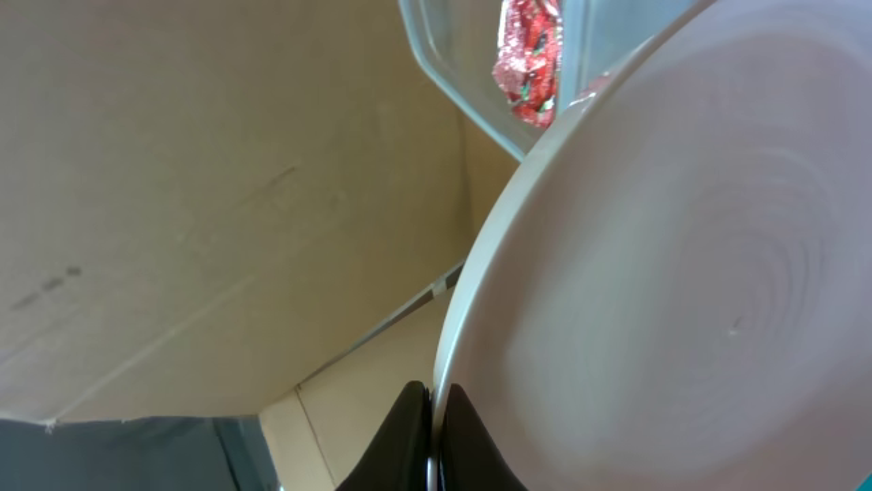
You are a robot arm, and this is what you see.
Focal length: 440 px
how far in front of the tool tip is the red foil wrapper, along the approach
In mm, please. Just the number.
236
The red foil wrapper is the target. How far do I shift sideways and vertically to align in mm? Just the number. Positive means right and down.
61, -75
